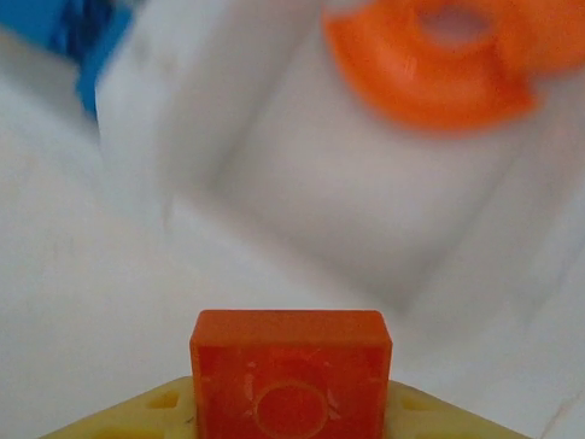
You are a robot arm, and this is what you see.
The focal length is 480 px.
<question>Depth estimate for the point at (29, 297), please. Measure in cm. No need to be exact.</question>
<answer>22 cm</answer>
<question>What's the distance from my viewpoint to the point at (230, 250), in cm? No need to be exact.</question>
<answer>16 cm</answer>
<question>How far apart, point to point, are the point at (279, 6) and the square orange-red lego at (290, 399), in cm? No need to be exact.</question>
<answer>13 cm</answer>
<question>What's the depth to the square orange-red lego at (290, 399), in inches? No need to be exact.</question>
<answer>3 in</answer>
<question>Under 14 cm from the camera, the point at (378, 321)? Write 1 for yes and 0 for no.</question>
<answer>1</answer>
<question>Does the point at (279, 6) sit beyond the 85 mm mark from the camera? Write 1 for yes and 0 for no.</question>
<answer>1</answer>
